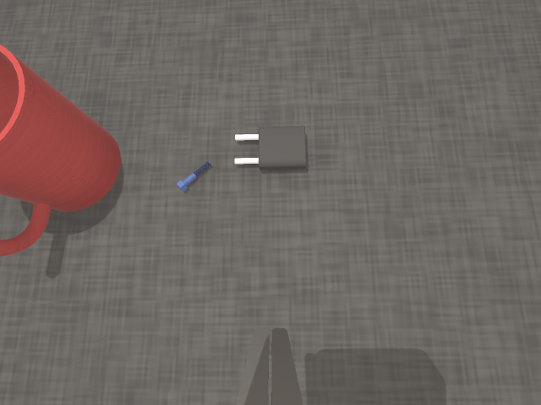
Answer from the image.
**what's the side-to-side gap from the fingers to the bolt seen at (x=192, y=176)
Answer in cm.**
6.0 centimetres left

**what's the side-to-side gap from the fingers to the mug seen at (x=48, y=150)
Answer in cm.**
12.5 centimetres left

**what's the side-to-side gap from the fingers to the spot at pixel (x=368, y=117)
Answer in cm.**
7.5 centimetres right

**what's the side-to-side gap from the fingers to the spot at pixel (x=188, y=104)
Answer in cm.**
6.8 centimetres left

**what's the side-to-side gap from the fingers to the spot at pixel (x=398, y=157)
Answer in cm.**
9.4 centimetres right

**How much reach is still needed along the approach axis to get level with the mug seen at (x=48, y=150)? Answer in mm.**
96 millimetres

